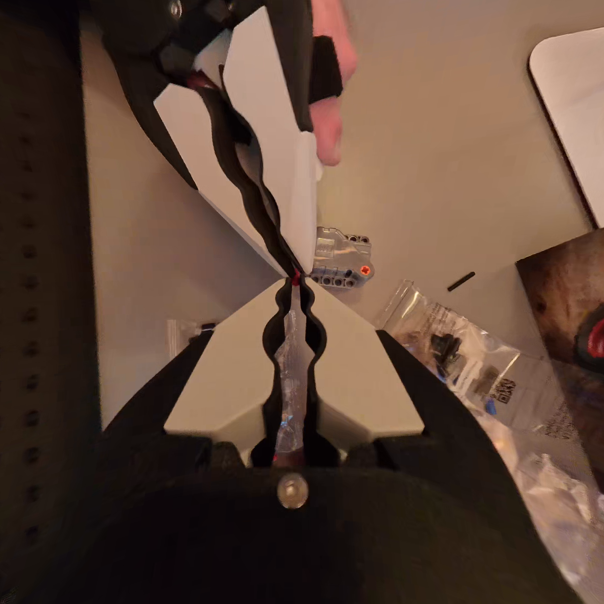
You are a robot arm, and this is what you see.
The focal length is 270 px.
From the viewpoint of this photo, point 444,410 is 2.7 inches away.
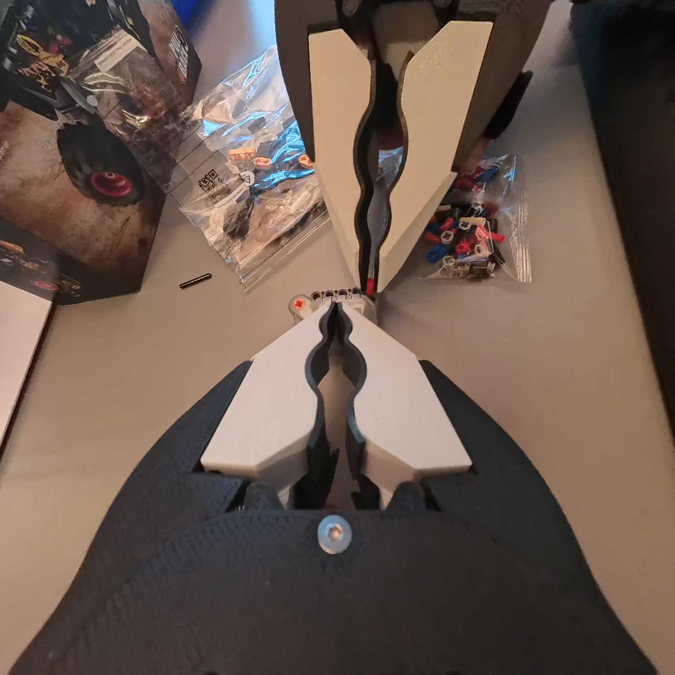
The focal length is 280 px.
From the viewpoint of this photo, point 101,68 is 6.4 inches away.
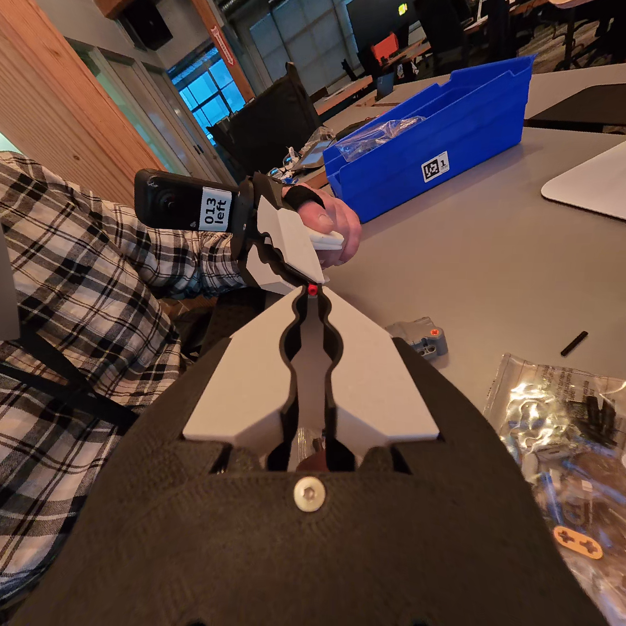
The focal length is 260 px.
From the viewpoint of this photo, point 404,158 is 15.7 inches away.
